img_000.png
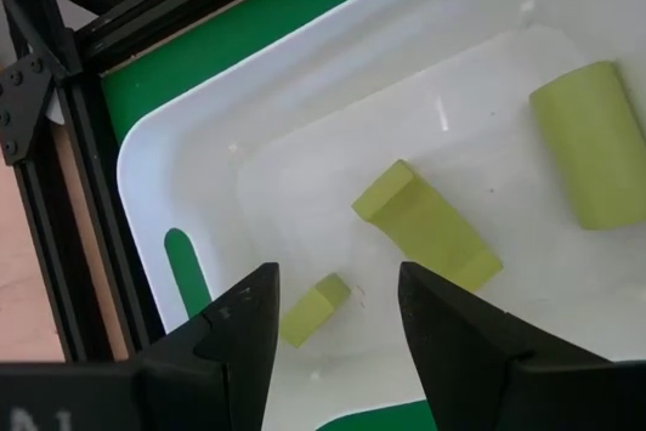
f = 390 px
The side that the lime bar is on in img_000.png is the right.
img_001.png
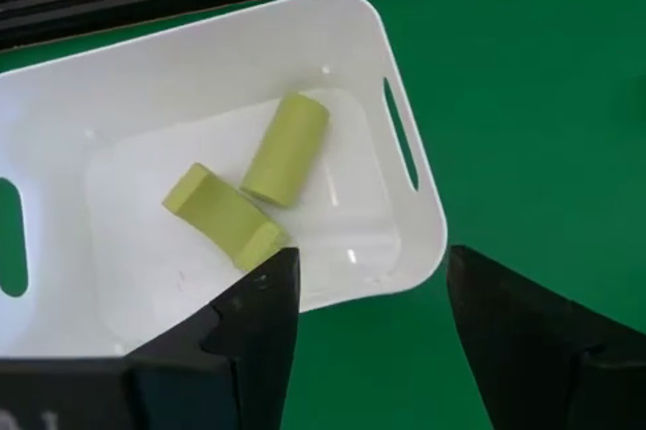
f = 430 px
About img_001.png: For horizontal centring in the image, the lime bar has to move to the right.
